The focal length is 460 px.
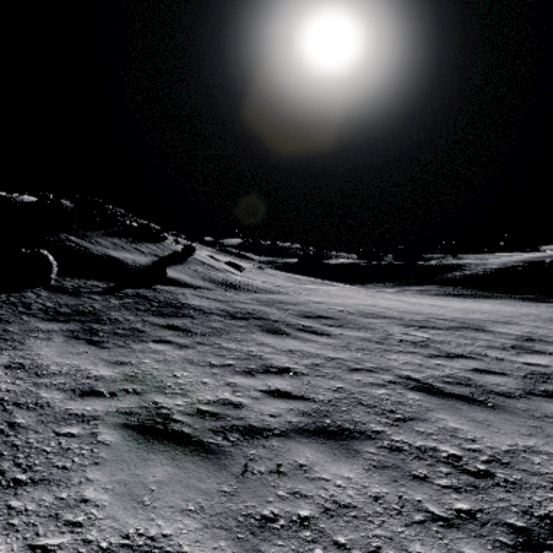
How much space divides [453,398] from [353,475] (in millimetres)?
2993

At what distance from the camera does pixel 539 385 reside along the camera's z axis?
7.80 m

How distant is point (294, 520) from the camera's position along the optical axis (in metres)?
3.50

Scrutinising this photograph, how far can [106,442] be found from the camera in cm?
430

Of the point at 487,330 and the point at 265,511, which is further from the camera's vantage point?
the point at 487,330

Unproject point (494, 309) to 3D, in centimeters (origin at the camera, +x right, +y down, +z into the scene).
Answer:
(759, 115, 1734)

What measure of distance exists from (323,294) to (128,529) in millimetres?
16237

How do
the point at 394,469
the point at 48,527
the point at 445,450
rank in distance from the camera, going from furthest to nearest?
the point at 445,450 → the point at 394,469 → the point at 48,527

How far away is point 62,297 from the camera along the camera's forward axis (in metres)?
10.8

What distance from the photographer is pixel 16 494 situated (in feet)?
11.0

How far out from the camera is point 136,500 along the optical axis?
3484mm

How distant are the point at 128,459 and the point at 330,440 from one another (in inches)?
80.5

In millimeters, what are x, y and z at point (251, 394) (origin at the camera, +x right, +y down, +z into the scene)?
(-355, 1522, 6020)

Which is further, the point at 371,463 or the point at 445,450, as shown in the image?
the point at 445,450

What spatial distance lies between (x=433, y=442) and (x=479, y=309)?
13.1 meters

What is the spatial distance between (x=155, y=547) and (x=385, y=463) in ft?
7.75

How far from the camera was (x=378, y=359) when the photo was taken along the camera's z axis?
28.1 feet

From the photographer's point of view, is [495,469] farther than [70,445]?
Yes

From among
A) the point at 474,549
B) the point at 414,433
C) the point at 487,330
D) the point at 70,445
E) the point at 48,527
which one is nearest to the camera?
the point at 48,527

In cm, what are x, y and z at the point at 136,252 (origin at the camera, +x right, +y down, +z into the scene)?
(-578, -94, 1844)

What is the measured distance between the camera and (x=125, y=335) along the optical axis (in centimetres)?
866

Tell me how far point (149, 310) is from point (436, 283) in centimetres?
1816

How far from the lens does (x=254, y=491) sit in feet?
12.5
